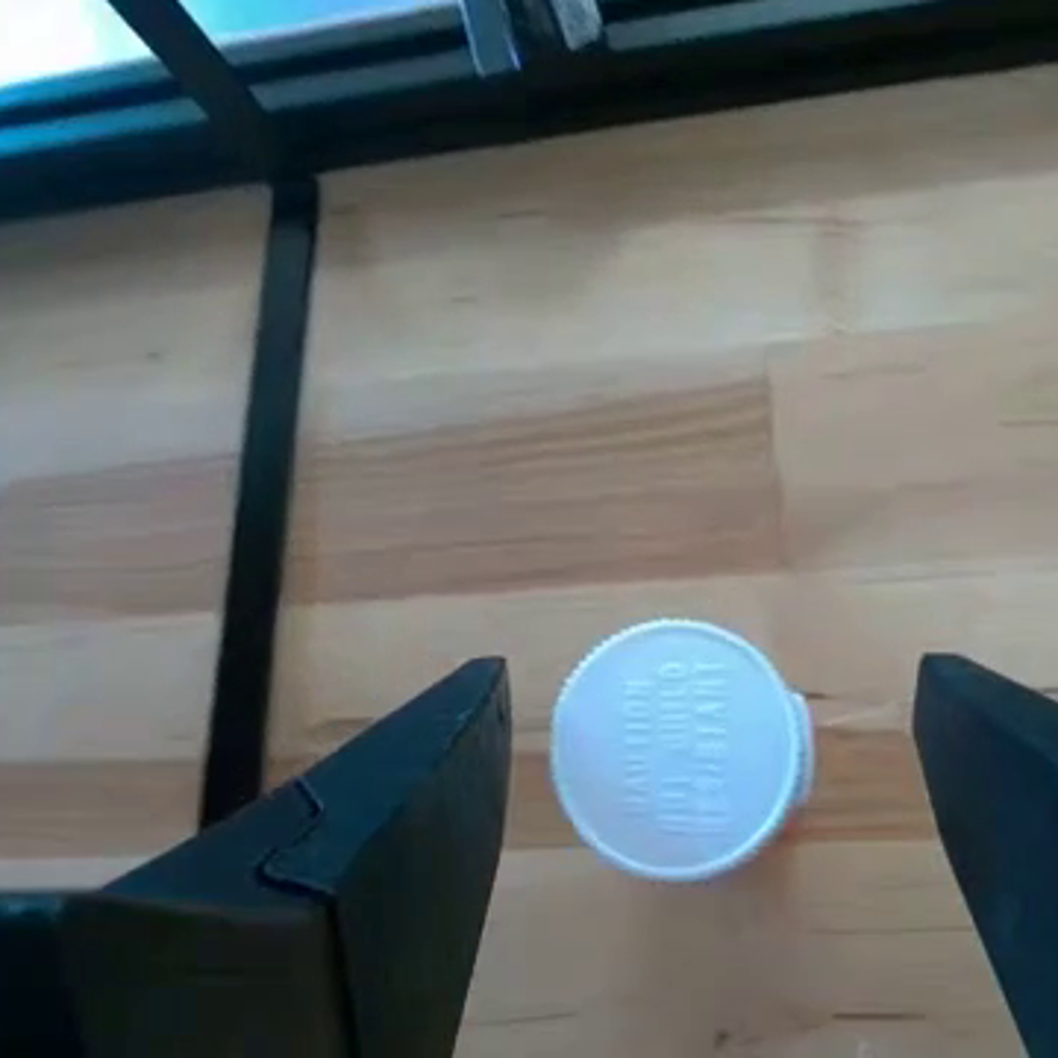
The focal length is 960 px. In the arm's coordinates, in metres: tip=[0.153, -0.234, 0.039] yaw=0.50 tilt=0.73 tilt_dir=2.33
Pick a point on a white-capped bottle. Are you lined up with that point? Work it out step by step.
White-capped bottle: pixel (683, 745)
Going straight down, the gripper lands at: (732, 694)
Offset right in the image ≈ -0.004 m
Offset up in the image ≈ -0.007 m
Image right, in the arm's axes = (cos(yaw), sin(yaw)) = (cos(0.50), sin(0.50)) = (0.878, 0.479)
Image up, in the arm's axes = (-sin(yaw), cos(yaw)) = (-0.479, 0.878)
Move = offset right × image right + offset up × image up = -0.004 × (0.878, 0.479) + (-0.007) × (-0.479, 0.878) = (0.000, -0.008) m
New position = tip + move = (0.153, -0.234) + (0.000, -0.008) = (0.153, -0.242) m
Length of the move = √(0.000² + (-0.008)²) = 0.008 m
Lined up (within 0.02 m)? 0.008 < 0.02, so yes
